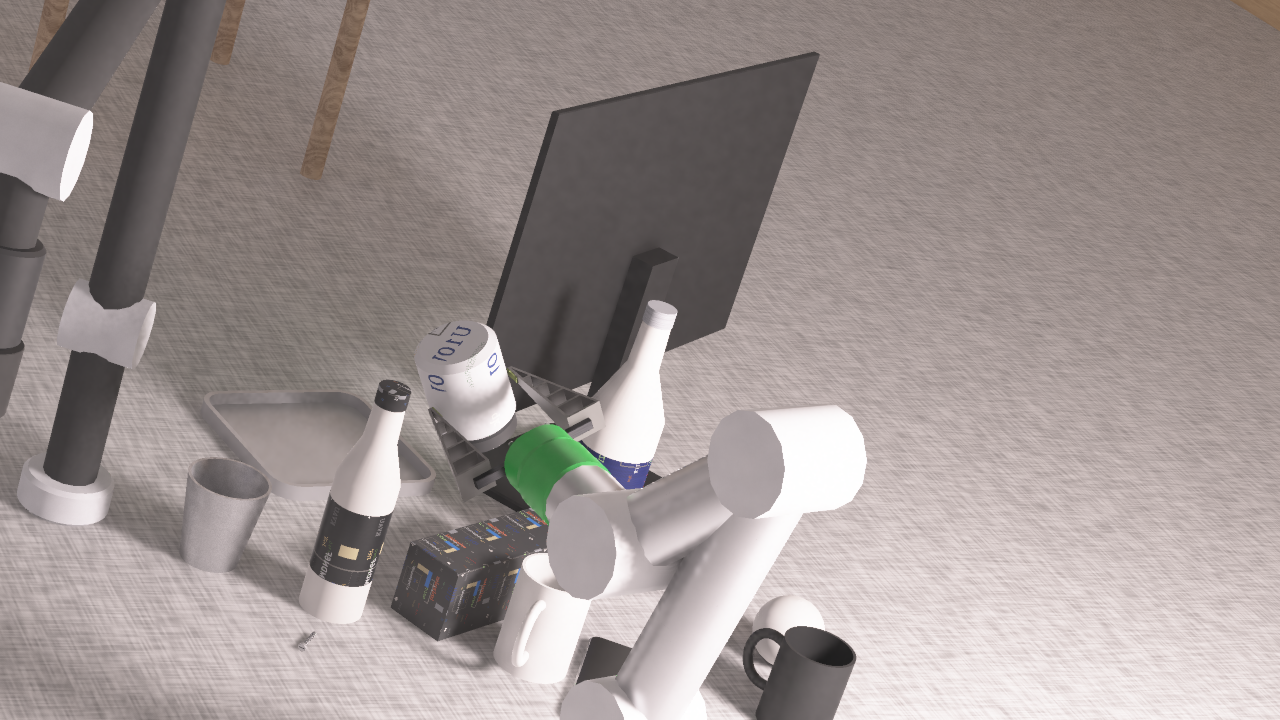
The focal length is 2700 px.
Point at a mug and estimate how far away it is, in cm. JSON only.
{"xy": [801, 673], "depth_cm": 250.1}
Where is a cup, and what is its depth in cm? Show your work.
Position in the image: (220, 512)
Edge pixels: (219, 572), (231, 459)
Size in the image = √((231 - 219)² + (572 - 459)²) = 114 px
Actual size ≈ 10.7 cm
Depth = focal length · actual size / size in the image = 2700 · 10.7 / 114 = 253.4 cm
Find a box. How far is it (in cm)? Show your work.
Position in the image: (467, 573)
Edge pixels: (459, 528), (486, 624)
Size in the image = √((486 - 459)² + (624 - 528)²) = 100 px
Actual size ≈ 9.4 cm
Depth = focal length · actual size / size in the image = 2700 · 9.4 / 100 = 253.8 cm
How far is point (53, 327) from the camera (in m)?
2.849
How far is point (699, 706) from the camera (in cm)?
217.2
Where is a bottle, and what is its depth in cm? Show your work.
Position in the image: (357, 514)
Edge pixels: (326, 621), (397, 381)
Size in the image = √((397 - 326)² + (621 - 381)²) = 250 px
Actual size ≈ 23.8 cm
Depth = focal length · actual size / size in the image = 2700 · 23.8 / 250 = 257.0 cm
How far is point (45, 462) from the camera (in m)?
2.490
